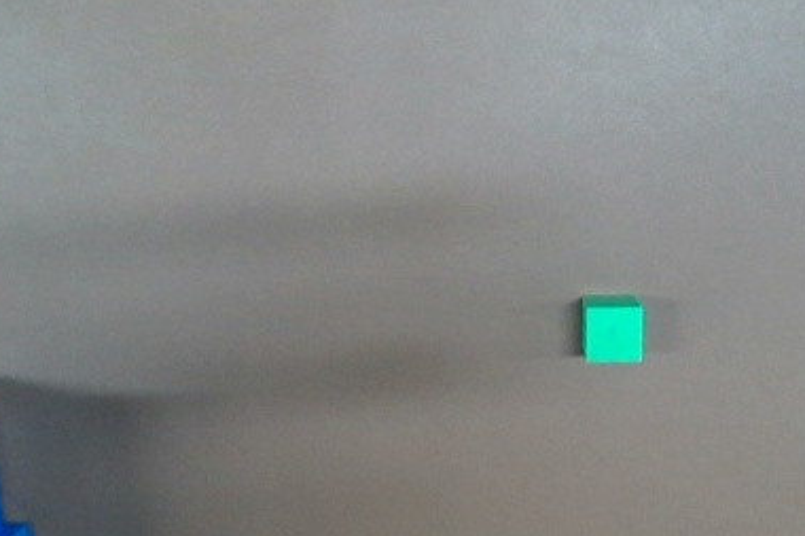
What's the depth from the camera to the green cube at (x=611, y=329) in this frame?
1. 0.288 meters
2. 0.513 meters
2. 0.513 meters
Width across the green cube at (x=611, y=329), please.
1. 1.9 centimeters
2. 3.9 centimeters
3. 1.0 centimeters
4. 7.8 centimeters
2. 3.9 centimeters
